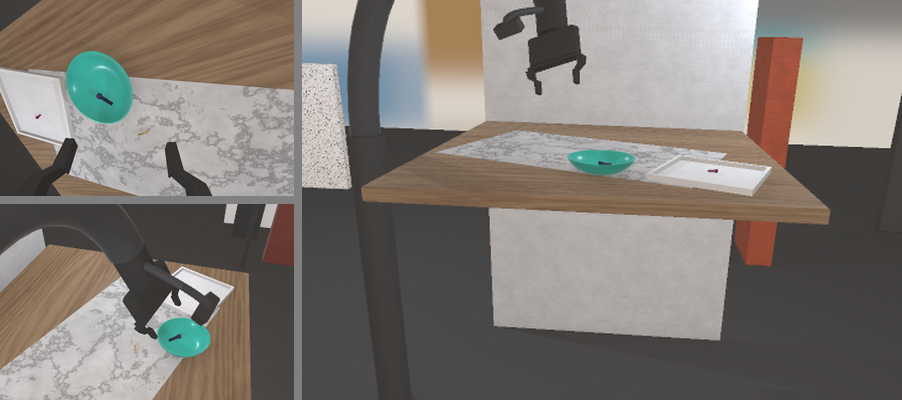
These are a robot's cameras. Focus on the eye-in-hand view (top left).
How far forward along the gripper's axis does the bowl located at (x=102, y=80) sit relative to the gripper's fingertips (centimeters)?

17.7 centimeters

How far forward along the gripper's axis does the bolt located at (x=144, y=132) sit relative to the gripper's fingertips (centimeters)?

11.3 centimeters

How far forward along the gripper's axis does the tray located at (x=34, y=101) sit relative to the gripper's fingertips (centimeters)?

21.1 centimeters

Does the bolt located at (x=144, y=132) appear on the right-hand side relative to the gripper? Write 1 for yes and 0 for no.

1

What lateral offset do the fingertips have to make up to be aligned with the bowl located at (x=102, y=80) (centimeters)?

5.5 centimeters left

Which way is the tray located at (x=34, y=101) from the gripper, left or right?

left

